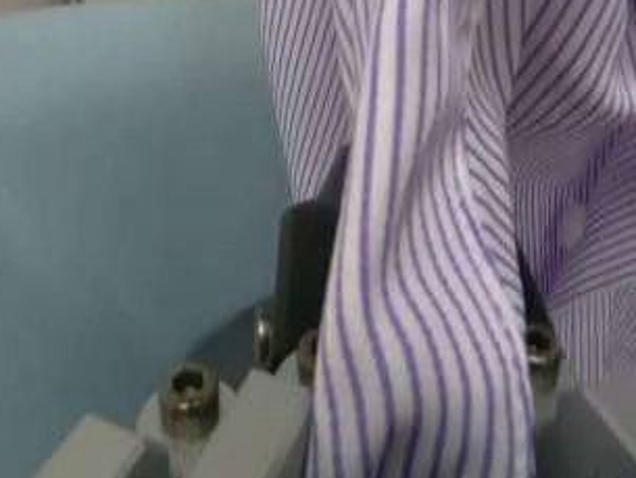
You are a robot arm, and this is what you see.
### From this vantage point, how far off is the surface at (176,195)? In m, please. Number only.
0.646

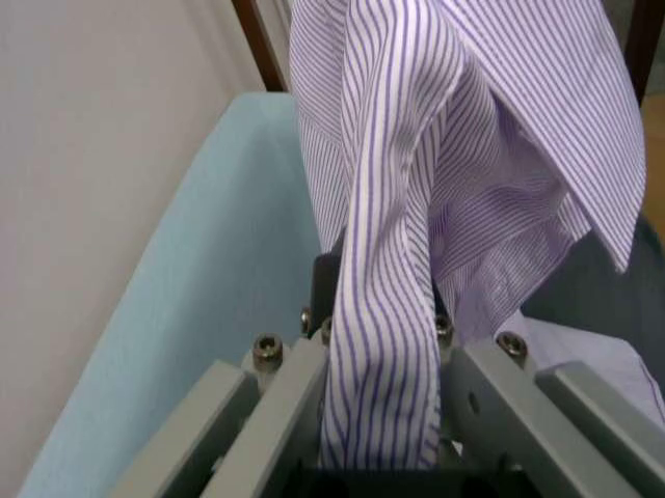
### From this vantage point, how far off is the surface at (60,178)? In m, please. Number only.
0.425

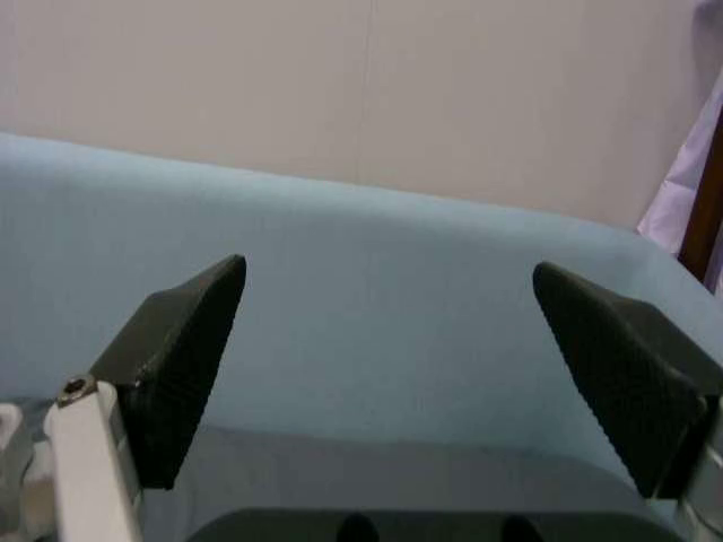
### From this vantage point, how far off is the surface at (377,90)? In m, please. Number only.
0.453

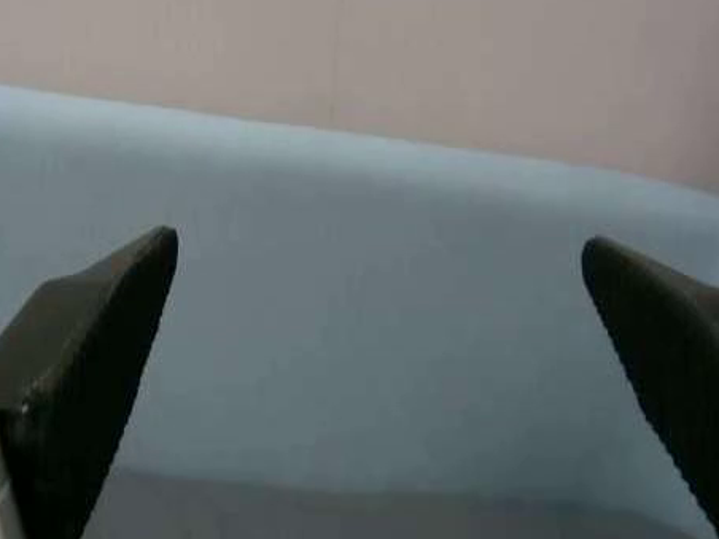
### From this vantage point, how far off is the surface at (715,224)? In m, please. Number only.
0.404

